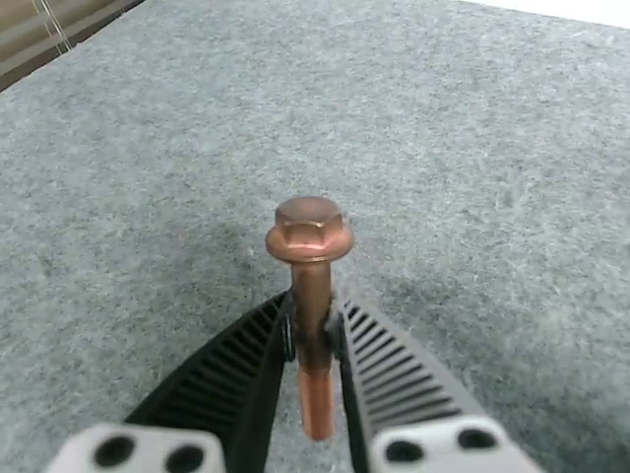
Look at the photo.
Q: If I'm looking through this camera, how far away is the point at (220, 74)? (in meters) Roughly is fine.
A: 0.36 meters.
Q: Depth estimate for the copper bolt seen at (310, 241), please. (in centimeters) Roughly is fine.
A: 11 centimeters.
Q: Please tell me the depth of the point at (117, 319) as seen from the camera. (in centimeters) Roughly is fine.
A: 24 centimeters.
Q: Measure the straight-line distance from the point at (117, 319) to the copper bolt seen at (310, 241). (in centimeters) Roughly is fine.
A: 17 centimeters.
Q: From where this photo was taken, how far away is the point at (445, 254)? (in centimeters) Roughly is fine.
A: 24 centimeters.
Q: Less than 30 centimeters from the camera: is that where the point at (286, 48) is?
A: No.
